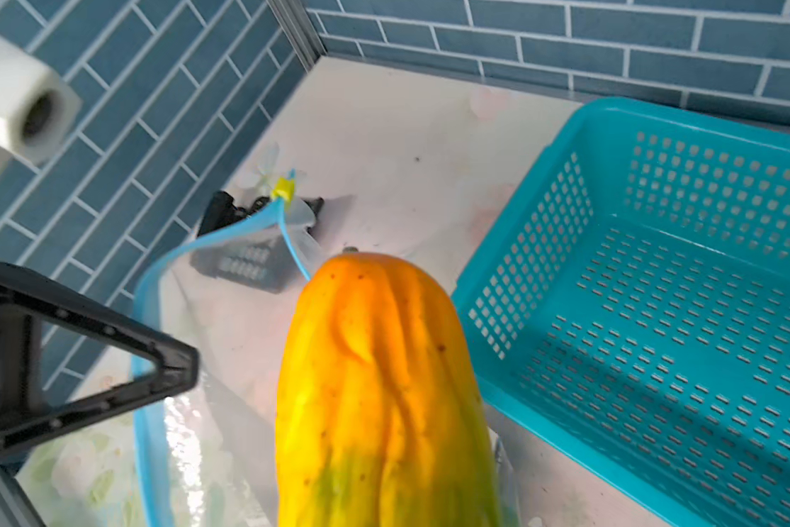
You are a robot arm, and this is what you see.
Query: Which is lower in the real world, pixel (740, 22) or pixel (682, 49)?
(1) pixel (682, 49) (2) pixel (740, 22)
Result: (1) pixel (682, 49)
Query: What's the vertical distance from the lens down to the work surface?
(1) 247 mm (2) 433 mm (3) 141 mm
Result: (2) 433 mm
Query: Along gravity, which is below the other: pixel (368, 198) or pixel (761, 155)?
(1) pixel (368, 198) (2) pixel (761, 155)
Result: (1) pixel (368, 198)
